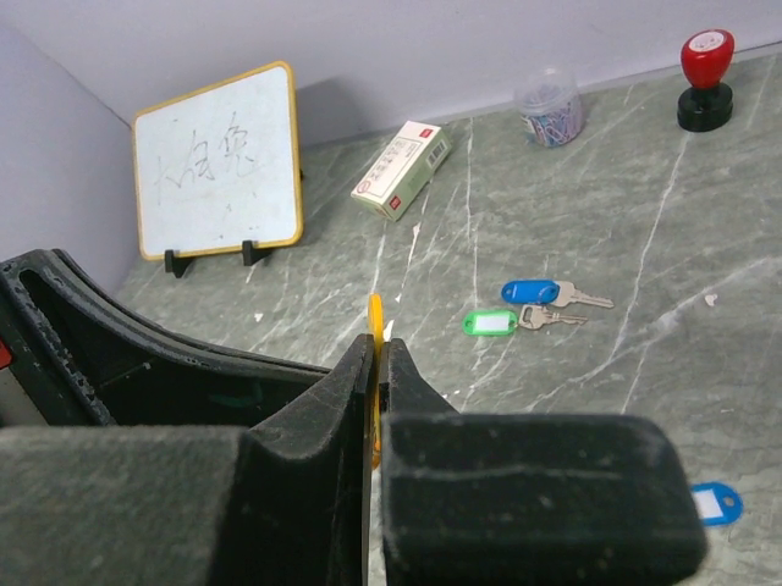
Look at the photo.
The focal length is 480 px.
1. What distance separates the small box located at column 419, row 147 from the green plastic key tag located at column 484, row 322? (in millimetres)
Approximately 220 millimetres.
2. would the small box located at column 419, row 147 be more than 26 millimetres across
Yes
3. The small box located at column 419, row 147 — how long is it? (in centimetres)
11.4 centimetres.
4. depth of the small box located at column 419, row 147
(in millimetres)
That's 521 millimetres.
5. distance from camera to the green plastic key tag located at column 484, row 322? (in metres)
0.410 metres.
